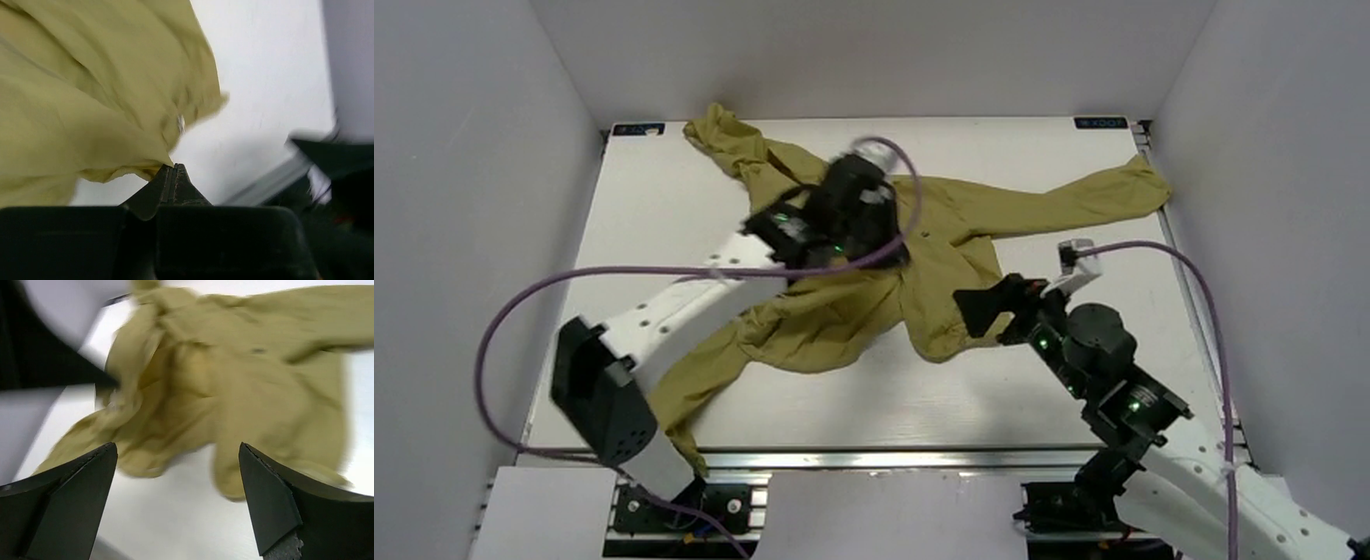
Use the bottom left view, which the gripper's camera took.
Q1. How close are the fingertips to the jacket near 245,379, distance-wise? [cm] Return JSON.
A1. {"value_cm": 24.9}

